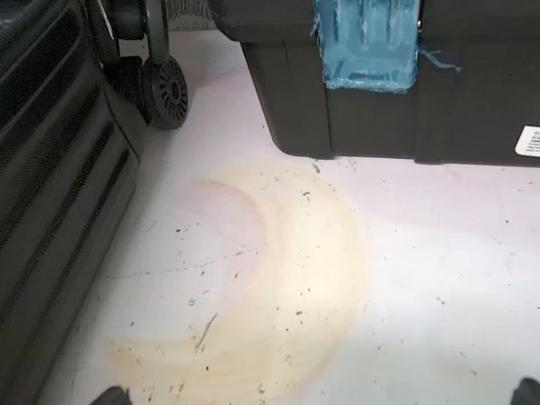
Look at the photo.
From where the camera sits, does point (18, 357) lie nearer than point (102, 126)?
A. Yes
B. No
A
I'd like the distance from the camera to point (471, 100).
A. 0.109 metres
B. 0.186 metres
B
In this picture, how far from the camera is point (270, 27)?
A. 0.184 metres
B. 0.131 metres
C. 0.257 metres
A
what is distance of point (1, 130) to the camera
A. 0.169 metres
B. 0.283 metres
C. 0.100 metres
A
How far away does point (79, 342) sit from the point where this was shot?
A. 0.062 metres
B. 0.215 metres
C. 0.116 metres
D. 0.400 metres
B
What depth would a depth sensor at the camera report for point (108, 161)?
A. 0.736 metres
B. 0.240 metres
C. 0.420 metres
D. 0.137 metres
B
